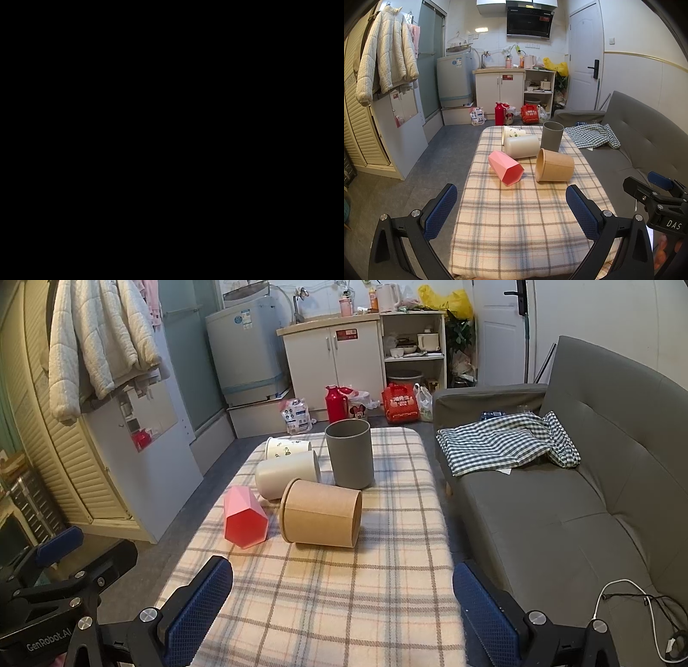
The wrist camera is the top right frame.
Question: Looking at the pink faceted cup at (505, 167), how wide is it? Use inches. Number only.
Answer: 2.3

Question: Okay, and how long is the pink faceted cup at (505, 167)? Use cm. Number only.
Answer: 11.1

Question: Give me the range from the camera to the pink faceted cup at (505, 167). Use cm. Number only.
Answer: 31.3

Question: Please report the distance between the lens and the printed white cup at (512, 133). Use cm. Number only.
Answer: 47.5

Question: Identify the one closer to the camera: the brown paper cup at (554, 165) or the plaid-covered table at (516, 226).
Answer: plaid-covered table

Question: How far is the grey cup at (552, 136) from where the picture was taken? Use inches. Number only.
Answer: 16.1

